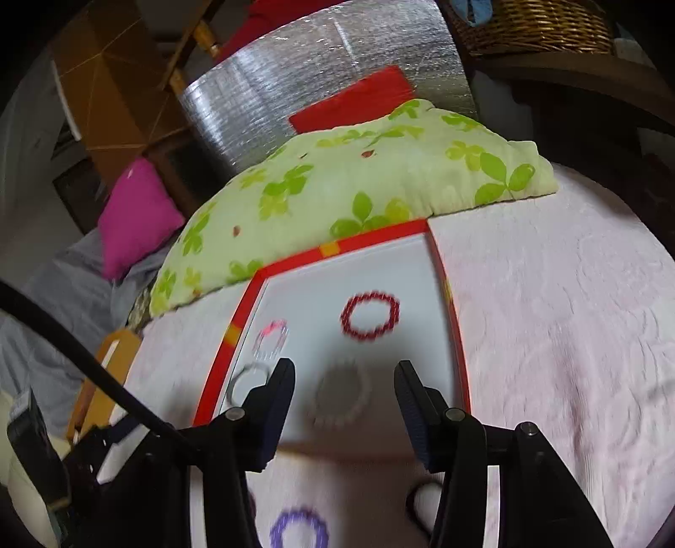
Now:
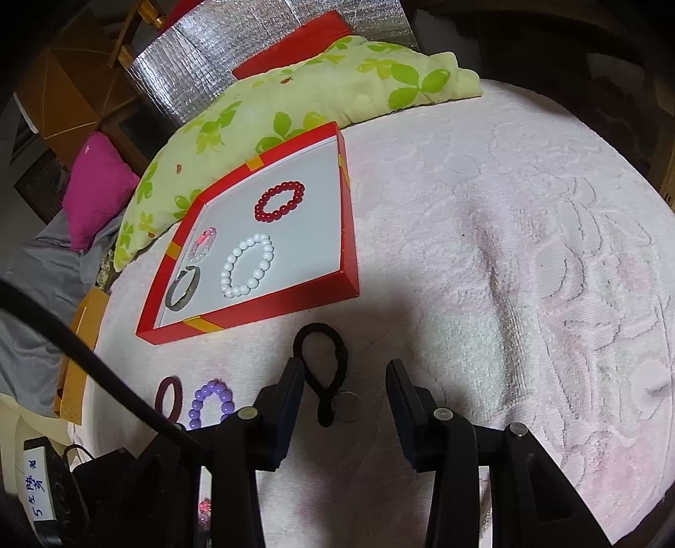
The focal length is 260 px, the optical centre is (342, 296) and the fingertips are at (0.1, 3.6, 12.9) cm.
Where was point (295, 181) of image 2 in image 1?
[388, 294]
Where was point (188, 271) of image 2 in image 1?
[253, 369]
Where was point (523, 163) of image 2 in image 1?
[606, 296]
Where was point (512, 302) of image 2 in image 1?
[587, 455]
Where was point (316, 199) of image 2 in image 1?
[419, 327]
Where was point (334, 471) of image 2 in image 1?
out of view
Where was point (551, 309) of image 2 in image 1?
[612, 457]
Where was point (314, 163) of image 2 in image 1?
[405, 270]
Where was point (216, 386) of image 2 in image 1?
[308, 517]
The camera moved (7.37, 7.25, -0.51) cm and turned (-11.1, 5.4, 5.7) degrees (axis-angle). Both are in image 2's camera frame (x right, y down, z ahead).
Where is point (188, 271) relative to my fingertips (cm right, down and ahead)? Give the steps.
In image 1: (253, 369)
Lens distortion: too large to triangulate
Depth by eye ≈ 28.9 cm
Right of the camera ≈ -19.6 cm
Down from the camera ≈ -3.2 cm
Offset = (right, down, depth) - fingertips = (-19.6, -3.2, 28.9) - (0.1, 3.6, 12.9) = (-19.7, -6.8, 16.0) cm
Would the fingertips close on that exact spot? no
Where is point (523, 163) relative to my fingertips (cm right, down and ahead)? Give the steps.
In image 1: (606, 296)
Lens distortion: too large to triangulate
Depth by eye ≈ 18.4 cm
Right of the camera ≈ 17.9 cm
Down from the camera ≈ -13.1 cm
Offset = (right, down, depth) - fingertips = (17.9, -13.1, 18.4) - (0.1, 3.6, 12.9) = (17.8, -16.7, 5.5) cm
Would the fingertips close on that exact spot? no
